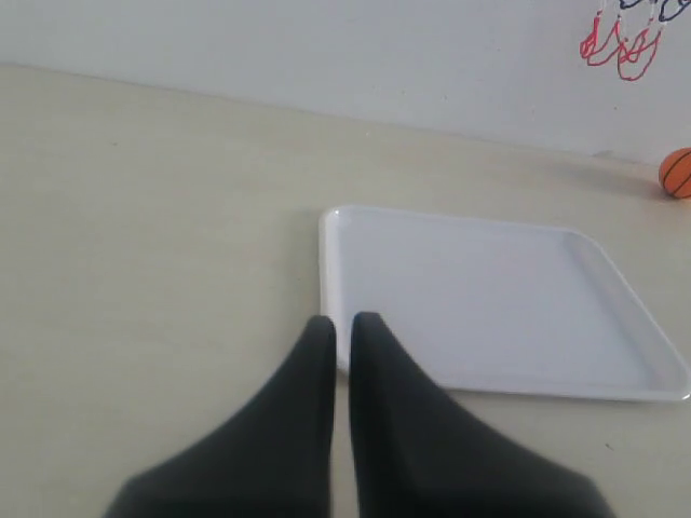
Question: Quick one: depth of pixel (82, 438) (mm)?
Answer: Looks like 275 millimeters.

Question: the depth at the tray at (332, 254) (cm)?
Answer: Maybe 43.0 centimeters.

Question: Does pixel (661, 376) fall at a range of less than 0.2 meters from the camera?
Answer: nope

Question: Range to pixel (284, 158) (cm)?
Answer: 55.4 centimeters.

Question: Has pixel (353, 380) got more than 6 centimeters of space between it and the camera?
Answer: yep

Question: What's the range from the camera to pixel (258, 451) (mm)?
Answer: It's 63 millimeters away.

